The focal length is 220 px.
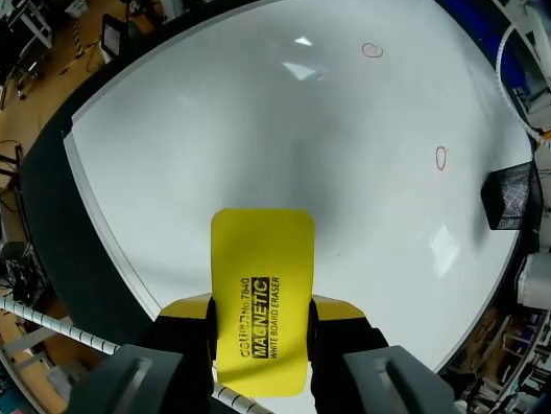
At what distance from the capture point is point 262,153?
189 millimetres

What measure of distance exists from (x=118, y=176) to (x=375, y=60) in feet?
1.064

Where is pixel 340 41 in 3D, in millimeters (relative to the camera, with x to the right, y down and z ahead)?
(86, -206, 210)

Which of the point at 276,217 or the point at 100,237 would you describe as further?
the point at 100,237

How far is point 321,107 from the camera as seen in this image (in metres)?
0.198

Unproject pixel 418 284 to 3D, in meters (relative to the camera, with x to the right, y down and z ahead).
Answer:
(0.161, 0.086, 0.196)

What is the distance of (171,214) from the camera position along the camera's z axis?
17.7 cm

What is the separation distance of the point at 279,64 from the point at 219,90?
0.230 feet

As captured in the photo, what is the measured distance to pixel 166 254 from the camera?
6.84 inches

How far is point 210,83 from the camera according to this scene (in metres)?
0.189

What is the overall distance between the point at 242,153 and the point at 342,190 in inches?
3.77

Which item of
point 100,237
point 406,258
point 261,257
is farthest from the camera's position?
point 406,258

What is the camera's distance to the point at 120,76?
180 millimetres

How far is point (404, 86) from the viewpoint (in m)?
0.214

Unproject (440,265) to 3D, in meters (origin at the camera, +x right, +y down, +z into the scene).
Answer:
(0.198, 0.069, 0.201)

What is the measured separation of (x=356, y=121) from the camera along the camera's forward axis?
0.659ft

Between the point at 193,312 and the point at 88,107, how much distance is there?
0.888ft

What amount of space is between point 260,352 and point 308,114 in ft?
0.637

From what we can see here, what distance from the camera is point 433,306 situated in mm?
197

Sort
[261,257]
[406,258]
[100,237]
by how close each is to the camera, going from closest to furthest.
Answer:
1. [261,257]
2. [100,237]
3. [406,258]

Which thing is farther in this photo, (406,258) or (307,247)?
(406,258)

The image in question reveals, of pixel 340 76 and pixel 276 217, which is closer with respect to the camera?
pixel 276 217

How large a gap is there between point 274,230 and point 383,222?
14.8 centimetres
